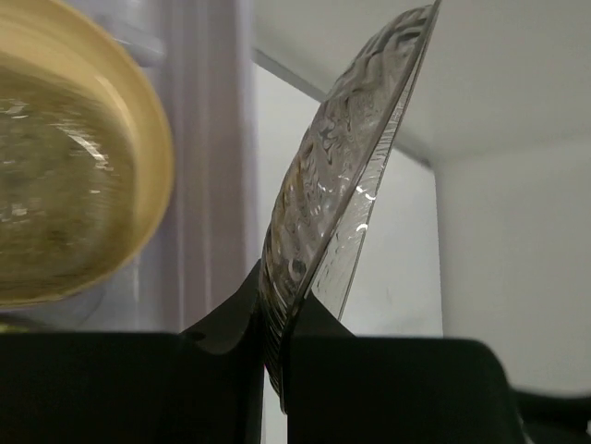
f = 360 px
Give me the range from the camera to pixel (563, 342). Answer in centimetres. Roughly 74.6 cm from the viewpoint.
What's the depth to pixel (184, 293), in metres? The depth is 0.295 m.
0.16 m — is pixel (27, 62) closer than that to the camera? No.
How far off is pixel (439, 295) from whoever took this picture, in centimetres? About 88.1 cm.
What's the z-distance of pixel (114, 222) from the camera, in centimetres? About 26.6 cm.
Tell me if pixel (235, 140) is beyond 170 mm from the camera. Yes.
